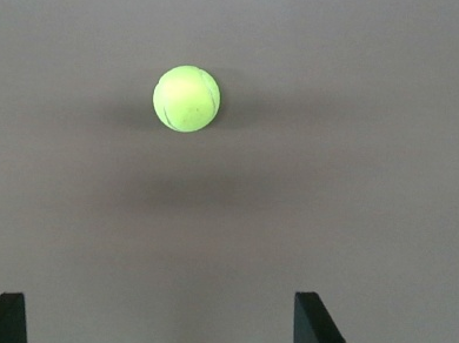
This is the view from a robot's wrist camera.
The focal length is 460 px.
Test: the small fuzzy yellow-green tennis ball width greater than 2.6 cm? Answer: Yes
